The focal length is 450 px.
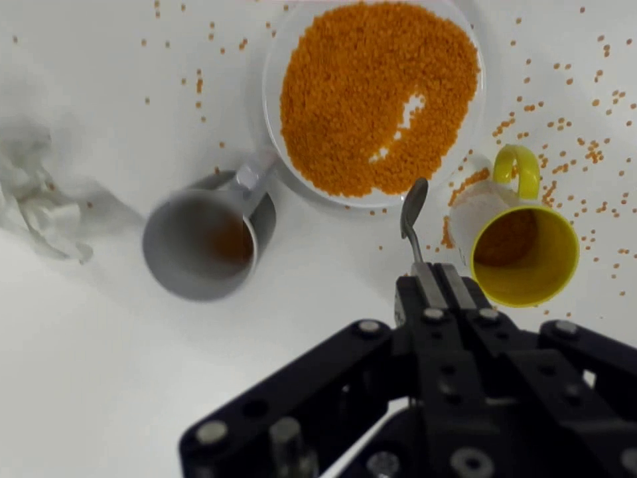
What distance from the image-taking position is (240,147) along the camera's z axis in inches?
16.41

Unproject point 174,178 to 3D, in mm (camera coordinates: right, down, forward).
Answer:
(-133, -56, 429)

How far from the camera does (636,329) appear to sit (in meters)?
0.45

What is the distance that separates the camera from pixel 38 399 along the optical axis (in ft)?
1.68

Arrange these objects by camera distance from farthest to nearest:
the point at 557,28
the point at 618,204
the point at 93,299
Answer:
the point at 93,299 > the point at 618,204 > the point at 557,28

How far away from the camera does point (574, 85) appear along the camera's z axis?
1.257 ft

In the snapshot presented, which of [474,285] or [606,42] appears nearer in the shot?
[474,285]

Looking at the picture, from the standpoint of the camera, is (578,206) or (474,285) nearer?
(474,285)

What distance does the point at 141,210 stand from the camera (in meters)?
0.44

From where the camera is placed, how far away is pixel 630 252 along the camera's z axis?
42.5 centimetres

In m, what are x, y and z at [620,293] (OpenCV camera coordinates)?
(0.302, 0.055, 0.439)

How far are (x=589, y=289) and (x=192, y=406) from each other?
433mm

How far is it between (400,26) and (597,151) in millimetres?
211

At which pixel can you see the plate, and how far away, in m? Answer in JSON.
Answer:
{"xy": [273, 113], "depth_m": 0.392}

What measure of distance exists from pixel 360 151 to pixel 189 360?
28.1 centimetres

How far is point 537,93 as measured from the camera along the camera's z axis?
0.39 metres

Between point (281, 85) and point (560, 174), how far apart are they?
0.868 feet

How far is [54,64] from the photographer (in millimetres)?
405
